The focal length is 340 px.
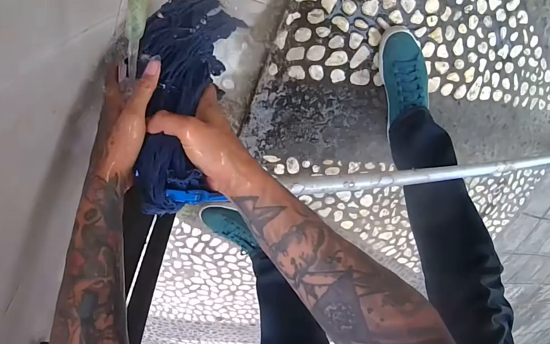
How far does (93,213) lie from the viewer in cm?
29.0

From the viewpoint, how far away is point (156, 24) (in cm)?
38.5

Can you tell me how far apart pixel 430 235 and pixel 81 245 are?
1.730 ft

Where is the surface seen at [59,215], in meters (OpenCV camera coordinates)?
(-0.276, 0.066, 0.373)

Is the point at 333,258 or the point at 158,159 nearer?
the point at 333,258

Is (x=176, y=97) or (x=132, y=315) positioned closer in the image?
(x=176, y=97)

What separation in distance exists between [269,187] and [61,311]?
23.3 centimetres

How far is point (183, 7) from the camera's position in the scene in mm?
419

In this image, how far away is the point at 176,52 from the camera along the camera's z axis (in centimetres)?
38.5

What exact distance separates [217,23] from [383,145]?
0.507 meters

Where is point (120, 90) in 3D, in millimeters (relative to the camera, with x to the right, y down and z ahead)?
(-183, -94, 365)

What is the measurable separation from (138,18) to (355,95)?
0.565m

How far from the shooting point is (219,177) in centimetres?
33.3

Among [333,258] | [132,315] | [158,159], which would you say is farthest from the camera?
[132,315]

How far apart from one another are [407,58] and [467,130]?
30.0cm

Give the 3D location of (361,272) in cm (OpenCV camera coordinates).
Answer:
(7.5, 8.9, 28.1)

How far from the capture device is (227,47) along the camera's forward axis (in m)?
0.681

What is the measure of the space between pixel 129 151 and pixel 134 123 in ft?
0.099

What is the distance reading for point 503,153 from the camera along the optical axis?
0.801 metres

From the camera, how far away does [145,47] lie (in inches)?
14.49

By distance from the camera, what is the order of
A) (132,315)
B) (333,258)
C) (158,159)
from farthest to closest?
1. (132,315)
2. (158,159)
3. (333,258)

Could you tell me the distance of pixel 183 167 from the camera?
32.5cm
